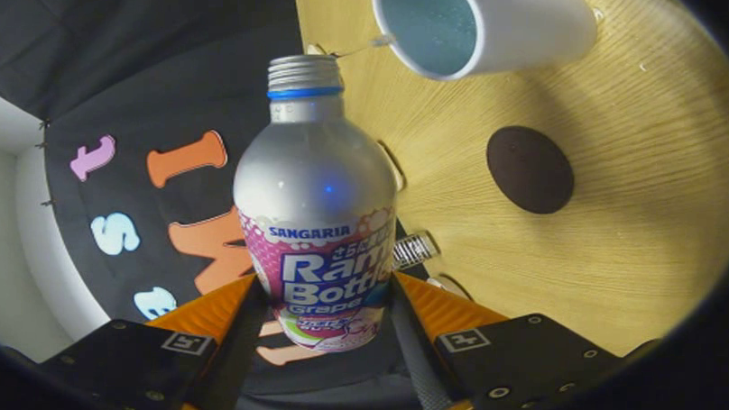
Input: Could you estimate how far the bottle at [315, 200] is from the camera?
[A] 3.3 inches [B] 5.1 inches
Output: [A] 3.3 inches
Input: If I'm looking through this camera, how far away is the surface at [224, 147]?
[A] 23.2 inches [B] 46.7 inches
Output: [A] 23.2 inches
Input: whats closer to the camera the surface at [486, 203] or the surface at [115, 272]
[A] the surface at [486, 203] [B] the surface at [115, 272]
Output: [A] the surface at [486, 203]
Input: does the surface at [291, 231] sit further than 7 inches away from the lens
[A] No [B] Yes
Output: [A] No
